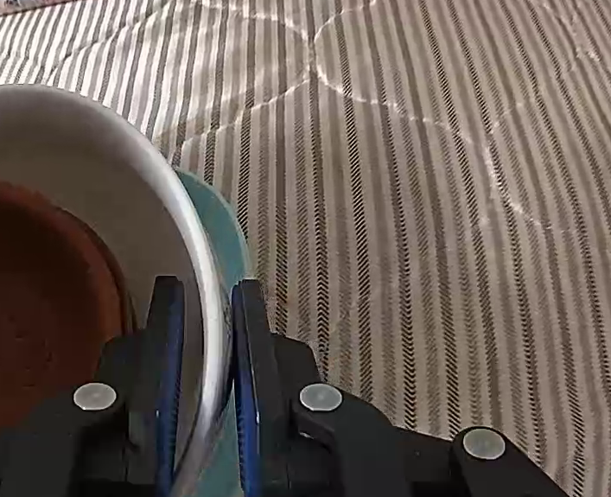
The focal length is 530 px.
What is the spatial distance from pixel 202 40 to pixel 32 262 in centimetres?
18.5

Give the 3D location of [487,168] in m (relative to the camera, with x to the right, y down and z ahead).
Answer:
(0.080, -0.032, 0.220)

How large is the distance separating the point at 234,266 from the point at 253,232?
0.05 meters

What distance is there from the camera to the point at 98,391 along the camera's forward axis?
0.260 ft

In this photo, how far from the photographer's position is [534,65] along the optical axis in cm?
24.0

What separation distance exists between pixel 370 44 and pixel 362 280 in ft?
0.40

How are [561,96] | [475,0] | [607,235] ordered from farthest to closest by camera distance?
1. [475,0]
2. [561,96]
3. [607,235]

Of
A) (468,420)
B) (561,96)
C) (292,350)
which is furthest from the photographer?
(561,96)

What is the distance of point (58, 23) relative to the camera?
0.926 feet

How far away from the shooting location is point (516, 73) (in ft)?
0.78

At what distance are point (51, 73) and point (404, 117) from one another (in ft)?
0.65

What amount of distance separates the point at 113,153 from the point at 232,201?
10.5 centimetres

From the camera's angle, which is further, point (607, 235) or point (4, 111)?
point (607, 235)

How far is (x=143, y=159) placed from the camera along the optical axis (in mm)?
109

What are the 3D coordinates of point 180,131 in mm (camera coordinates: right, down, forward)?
(-58, -54, 239)

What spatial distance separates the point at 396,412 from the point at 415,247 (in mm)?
64

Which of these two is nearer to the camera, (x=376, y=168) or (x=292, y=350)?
(x=292, y=350)

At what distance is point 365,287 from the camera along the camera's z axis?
0.20m

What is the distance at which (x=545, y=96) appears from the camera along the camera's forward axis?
23.2 centimetres

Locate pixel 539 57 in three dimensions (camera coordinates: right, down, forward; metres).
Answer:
(0.124, -0.090, 0.242)

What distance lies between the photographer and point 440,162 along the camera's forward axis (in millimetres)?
222

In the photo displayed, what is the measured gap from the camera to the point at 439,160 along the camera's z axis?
22.3 centimetres
